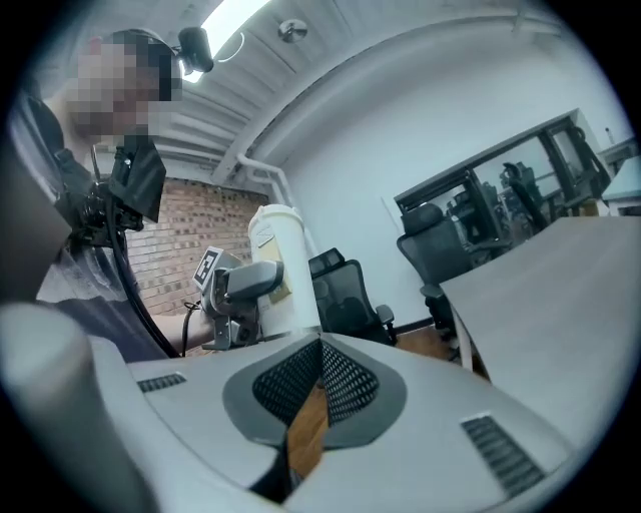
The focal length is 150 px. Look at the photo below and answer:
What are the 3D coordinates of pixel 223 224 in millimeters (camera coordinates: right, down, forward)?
(-857, -268, 1224)

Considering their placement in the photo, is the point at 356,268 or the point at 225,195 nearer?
the point at 356,268

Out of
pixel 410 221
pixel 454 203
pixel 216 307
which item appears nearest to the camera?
pixel 216 307

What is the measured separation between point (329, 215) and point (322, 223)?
117 mm

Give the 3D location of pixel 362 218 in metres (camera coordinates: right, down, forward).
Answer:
(0.417, -0.344, 1.406)

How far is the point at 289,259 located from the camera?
0.517ft

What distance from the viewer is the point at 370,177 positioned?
1311 millimetres

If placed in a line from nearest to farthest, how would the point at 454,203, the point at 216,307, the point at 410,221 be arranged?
1. the point at 216,307
2. the point at 410,221
3. the point at 454,203

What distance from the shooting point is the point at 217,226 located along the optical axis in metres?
1.17

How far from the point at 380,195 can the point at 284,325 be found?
1439 mm

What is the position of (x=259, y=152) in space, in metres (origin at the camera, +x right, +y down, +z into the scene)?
(-0.592, -1.026, 1.299)

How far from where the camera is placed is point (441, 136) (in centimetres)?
93.1

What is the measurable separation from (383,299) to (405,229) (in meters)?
0.73

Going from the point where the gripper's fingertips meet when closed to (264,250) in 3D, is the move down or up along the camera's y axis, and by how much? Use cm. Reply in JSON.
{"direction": "up", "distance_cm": 5.7}

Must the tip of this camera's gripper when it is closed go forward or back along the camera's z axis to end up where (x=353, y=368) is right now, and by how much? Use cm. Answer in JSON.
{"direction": "back", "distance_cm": 3.0}

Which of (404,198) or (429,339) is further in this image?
(404,198)

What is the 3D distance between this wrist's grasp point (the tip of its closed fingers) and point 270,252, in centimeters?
8.8

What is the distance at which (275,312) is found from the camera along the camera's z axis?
0.14 meters

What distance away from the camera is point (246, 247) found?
133.6 cm

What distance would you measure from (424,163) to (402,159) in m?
0.20

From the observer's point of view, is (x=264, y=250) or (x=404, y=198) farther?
(x=404, y=198)

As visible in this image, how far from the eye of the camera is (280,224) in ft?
0.57

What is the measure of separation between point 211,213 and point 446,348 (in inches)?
89.37

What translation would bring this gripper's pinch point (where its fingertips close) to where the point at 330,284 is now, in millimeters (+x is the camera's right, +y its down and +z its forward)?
(91, 168, 1012)

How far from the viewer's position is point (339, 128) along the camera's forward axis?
1.37 metres

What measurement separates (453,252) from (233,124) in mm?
2140

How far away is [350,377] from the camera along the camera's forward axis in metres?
0.08
